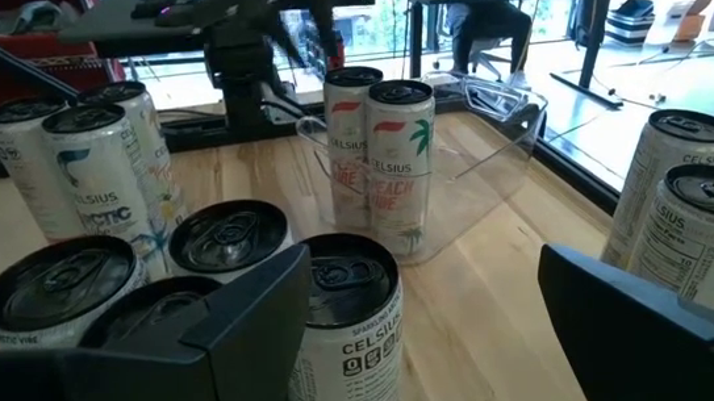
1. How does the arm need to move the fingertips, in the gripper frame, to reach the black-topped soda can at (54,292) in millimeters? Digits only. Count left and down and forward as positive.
[+148, +44, +49]
